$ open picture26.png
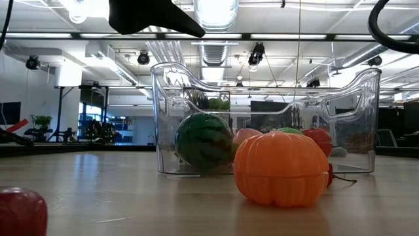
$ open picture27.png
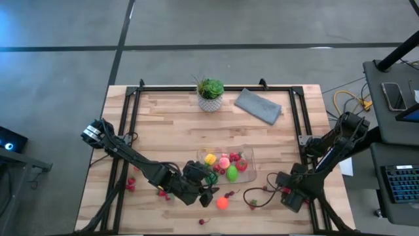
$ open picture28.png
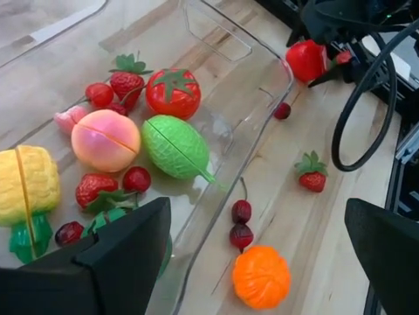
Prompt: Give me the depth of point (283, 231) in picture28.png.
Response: 11.6 inches

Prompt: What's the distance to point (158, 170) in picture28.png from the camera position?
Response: 11.0 inches

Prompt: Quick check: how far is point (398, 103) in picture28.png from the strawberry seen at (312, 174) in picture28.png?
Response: 11.4 inches

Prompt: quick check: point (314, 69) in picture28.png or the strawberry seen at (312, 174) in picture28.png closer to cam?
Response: The strawberry seen at (312, 174) in picture28.png

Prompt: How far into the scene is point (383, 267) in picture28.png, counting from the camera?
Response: 3.1 inches

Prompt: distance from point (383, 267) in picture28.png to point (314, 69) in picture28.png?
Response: 14.1 inches

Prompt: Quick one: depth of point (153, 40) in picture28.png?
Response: 14.2 inches

